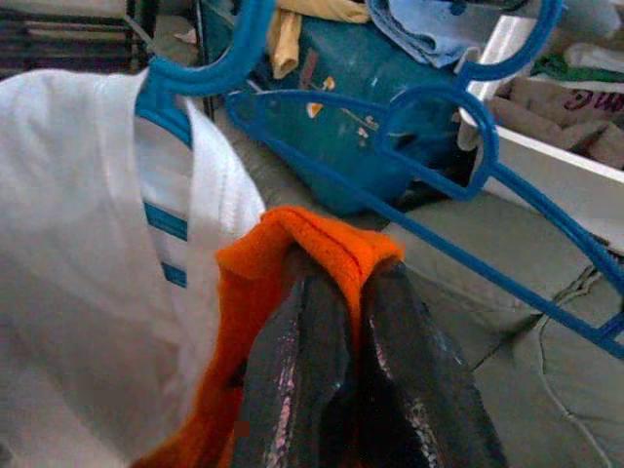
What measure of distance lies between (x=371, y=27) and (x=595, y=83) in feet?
1.174

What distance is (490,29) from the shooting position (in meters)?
0.602

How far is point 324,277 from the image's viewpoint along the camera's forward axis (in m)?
0.074

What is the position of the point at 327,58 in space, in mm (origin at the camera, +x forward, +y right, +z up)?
(586, 17, 260)

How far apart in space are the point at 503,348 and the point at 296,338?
526 millimetres

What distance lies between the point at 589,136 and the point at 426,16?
29.3 cm

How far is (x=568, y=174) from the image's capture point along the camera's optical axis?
0.526 metres

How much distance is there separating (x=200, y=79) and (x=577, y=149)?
0.565 m

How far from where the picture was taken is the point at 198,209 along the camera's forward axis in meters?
0.137

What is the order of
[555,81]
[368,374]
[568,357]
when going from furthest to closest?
[555,81]
[568,357]
[368,374]

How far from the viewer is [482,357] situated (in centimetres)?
53.4

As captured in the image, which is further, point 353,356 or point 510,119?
point 510,119

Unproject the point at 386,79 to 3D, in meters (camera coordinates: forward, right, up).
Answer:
(0.540, 0.097, 0.210)

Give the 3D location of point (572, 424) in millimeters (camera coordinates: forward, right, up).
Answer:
(404, 264, -197)

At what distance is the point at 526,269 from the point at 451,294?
0.324 feet

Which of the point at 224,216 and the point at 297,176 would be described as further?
the point at 297,176

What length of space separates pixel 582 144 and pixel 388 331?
0.603 meters

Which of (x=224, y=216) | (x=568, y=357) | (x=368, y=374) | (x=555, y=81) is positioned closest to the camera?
(x=368, y=374)

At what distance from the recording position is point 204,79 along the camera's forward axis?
137mm

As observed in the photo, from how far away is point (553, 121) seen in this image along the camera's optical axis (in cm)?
56.4

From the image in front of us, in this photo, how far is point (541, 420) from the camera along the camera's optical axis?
442mm

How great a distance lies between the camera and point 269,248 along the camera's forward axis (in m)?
0.102

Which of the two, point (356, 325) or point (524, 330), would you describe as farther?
point (524, 330)
